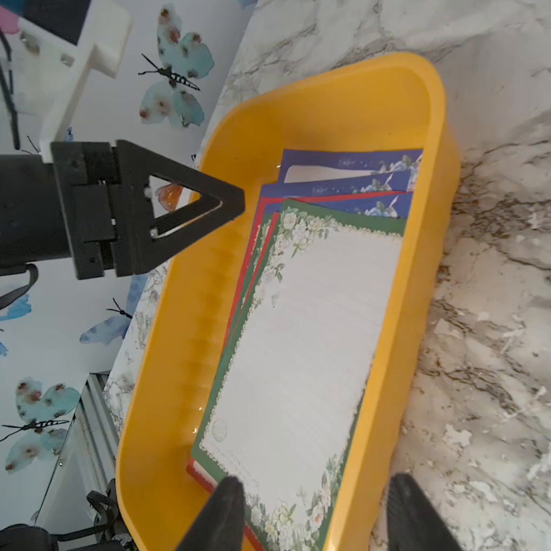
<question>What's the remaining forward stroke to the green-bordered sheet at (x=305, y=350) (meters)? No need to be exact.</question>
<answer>0.19 meters</answer>
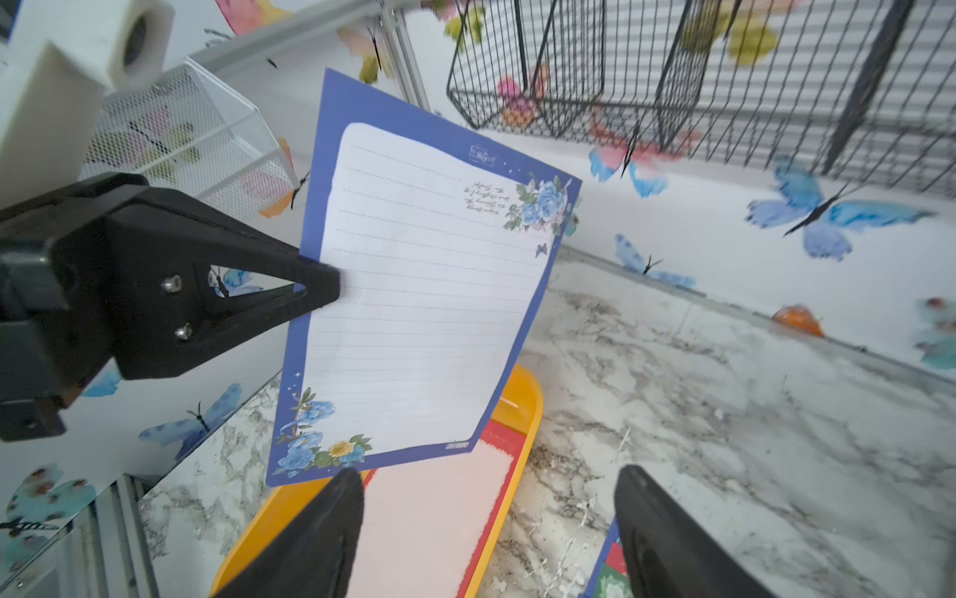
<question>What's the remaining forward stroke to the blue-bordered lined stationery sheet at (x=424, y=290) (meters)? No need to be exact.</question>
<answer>0.10 meters</answer>
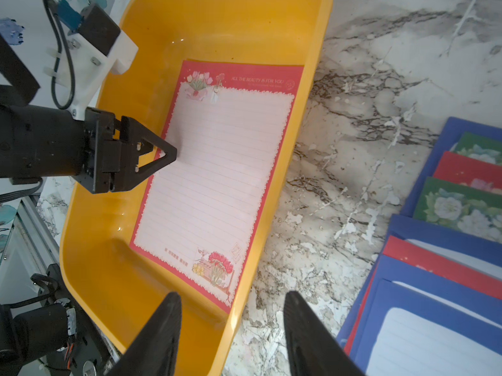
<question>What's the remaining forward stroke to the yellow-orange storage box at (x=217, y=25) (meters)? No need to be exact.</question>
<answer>0.25 meters</answer>
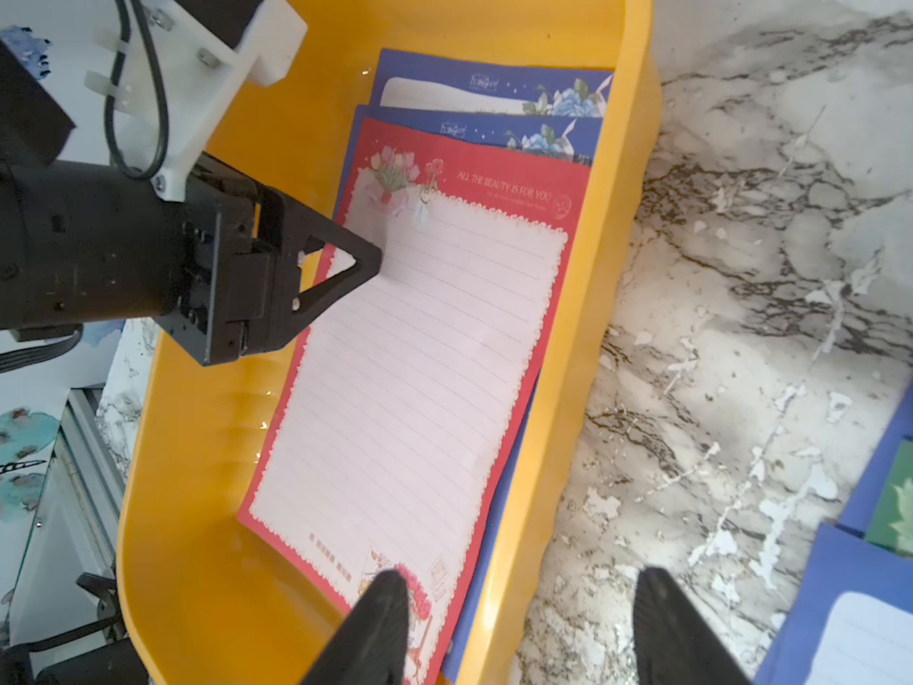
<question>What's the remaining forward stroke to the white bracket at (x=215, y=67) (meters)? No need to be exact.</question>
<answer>0.13 meters</answer>
